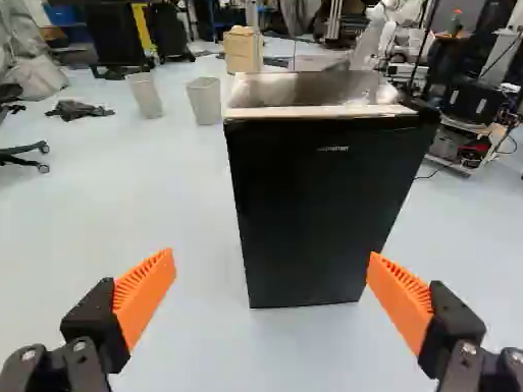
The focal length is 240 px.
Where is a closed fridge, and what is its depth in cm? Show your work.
Location: (324, 181)
Edge pixels: (233, 195), (416, 173)
Span in pixels = √((416 - 233)² + (195 - 173)²) = 184 px
Actual span ≈ 45.9 cm
Depth = focal length × actual span / span in pixels = 240 × 45.9 / 184 = 59.9 cm
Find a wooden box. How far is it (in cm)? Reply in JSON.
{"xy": [241, 49], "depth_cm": 324.4}
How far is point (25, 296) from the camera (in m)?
1.006
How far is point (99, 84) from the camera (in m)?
3.688
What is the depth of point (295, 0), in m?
5.937
